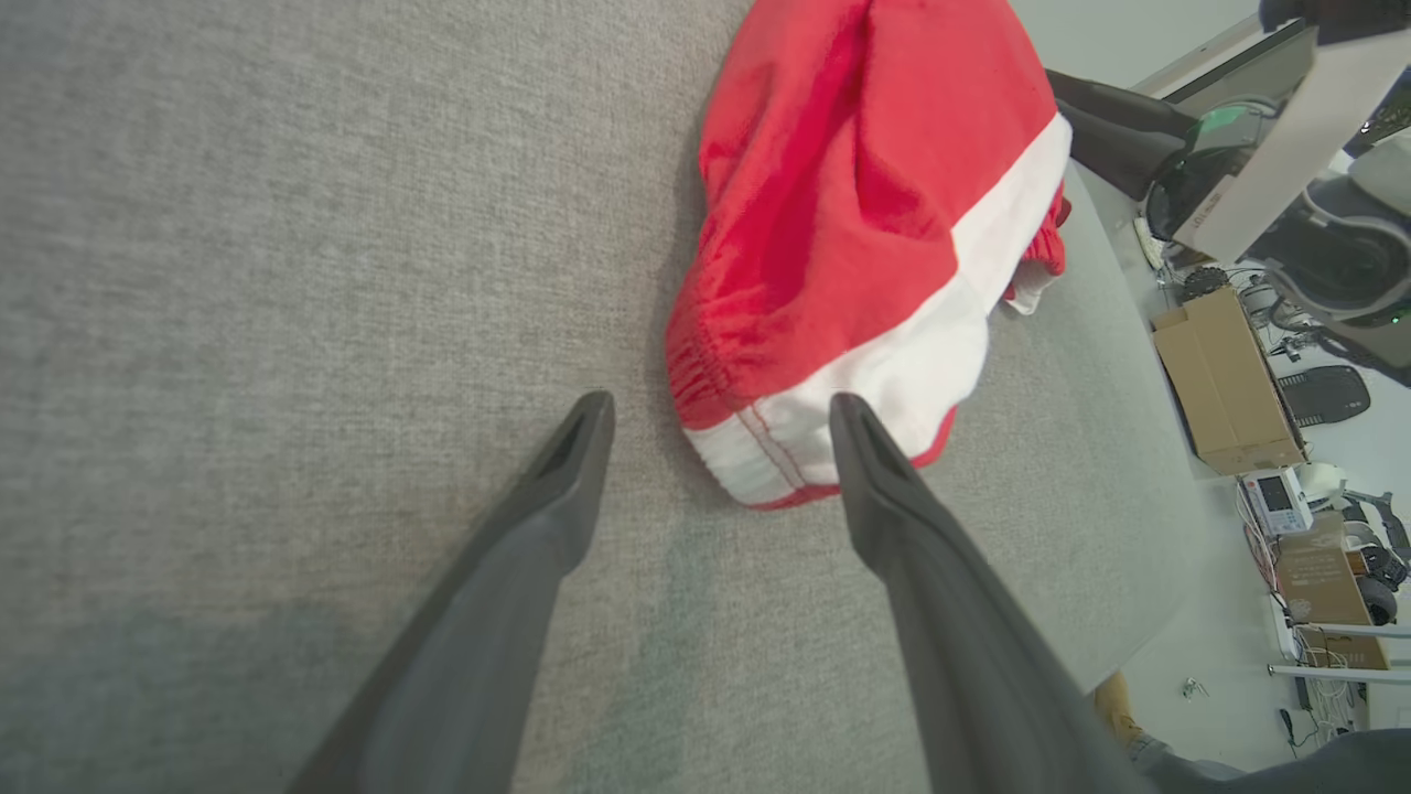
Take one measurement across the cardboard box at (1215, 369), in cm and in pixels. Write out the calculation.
Actual span ≈ 65.7 cm
Opposite edges: (1186, 304), (1259, 469)
Span in pixels = √((1259 − 1186)² + (469 − 304)²) = 180 px
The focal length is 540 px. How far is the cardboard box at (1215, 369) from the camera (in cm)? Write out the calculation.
Depth = focal length × actual span ÷ span in pixels = 540 × 65.7 ÷ 180 = 197.1 cm
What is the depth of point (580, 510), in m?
0.082
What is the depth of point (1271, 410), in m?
1.760
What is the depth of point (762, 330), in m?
0.111
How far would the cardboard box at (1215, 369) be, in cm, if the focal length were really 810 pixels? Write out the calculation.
Depth = focal length × actual span ÷ span in pixels = 810 × 65.7 ÷ 180 = 295.6 cm
